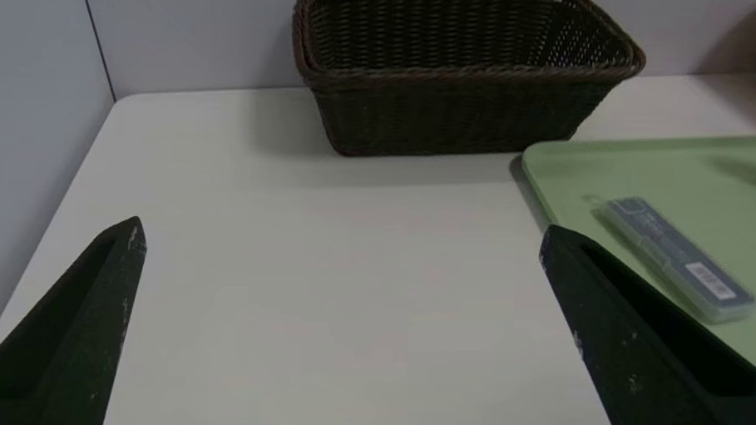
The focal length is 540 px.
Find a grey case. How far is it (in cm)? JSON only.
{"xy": [679, 258], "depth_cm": 38.2}
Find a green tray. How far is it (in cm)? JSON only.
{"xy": [609, 170], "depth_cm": 48.9}
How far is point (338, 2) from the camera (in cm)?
57.1
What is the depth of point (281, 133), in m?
0.56
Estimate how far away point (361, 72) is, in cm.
43.6
